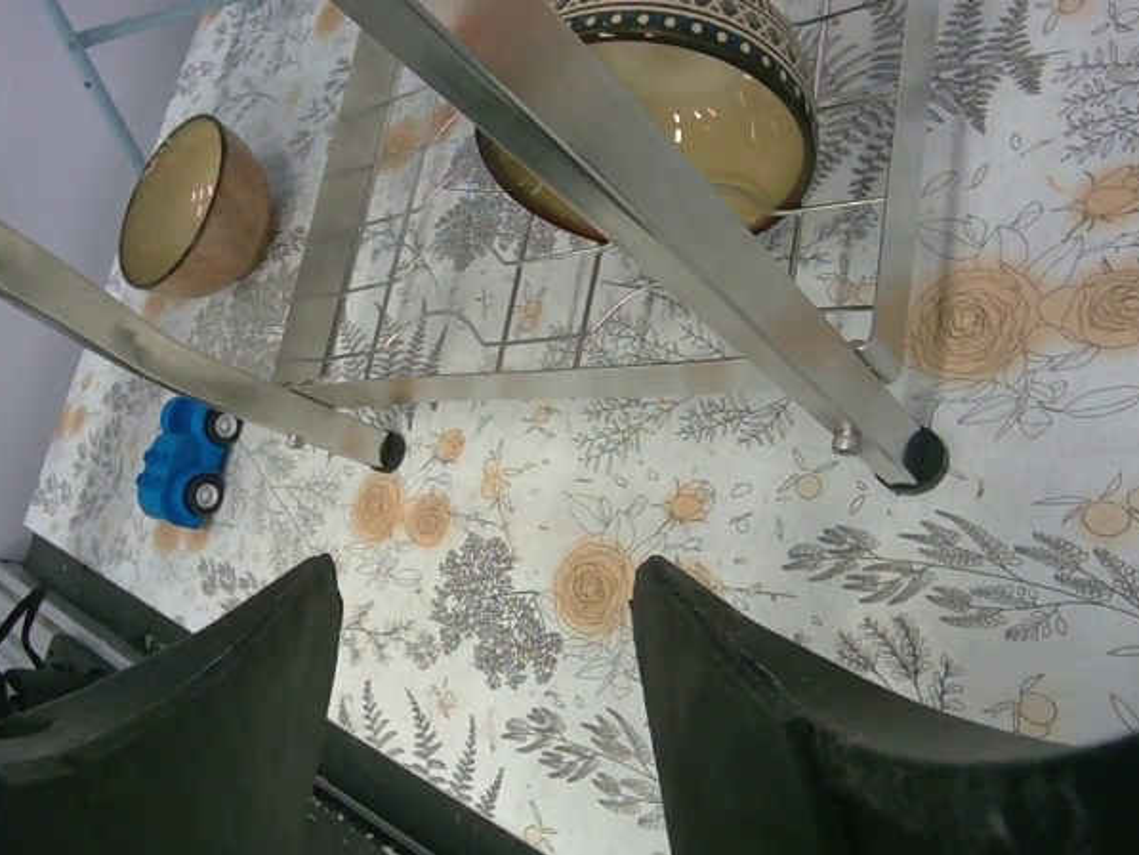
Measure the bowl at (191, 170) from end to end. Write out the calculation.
Real size ≈ 11.4 cm
Edge pixels: (163, 293), (240, 139)
Size in the image = √((240 − 163)² + (293 − 139)²) = 172 px
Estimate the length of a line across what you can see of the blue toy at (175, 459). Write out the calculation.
Real size ≈ 5.2 cm
Edge pixels: (147, 450), (223, 475)
Size in the image = √((223 − 147)² + (475 − 450)²) = 80 px
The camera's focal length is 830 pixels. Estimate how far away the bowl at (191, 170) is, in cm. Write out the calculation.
Depth = focal length × real size ÷ size in the image = 830 × 11.4 ÷ 172 = 55.0 cm
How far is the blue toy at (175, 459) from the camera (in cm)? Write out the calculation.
Depth = focal length × real size ÷ size in the image = 830 × 5.2 ÷ 80 = 54.0 cm
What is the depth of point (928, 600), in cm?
26.7
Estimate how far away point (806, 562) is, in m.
0.295
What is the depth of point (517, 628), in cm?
36.9
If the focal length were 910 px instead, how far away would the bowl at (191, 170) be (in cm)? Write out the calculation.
Depth = focal length × real size ÷ size in the image = 910 × 11.4 ÷ 172 = 60.3 cm
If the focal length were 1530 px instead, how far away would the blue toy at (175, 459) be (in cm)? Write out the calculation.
Depth = focal length × real size ÷ size in the image = 1530 × 5.2 ÷ 80 = 99.5 cm
